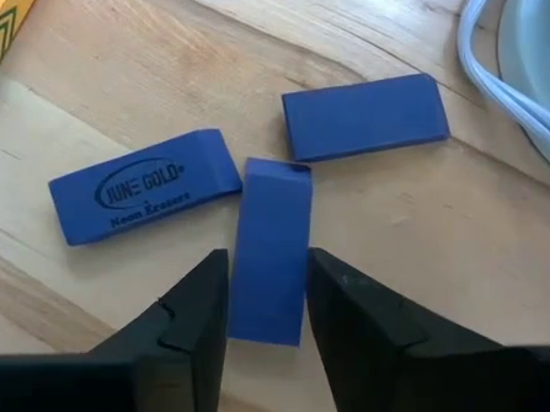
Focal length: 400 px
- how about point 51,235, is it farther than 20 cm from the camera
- no
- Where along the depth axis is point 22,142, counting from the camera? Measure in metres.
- 0.111 m
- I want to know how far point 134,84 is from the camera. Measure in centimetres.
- 11.9 cm
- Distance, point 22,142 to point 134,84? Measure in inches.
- 1.5 in
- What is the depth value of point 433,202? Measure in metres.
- 0.127 m
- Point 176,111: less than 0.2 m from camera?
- yes
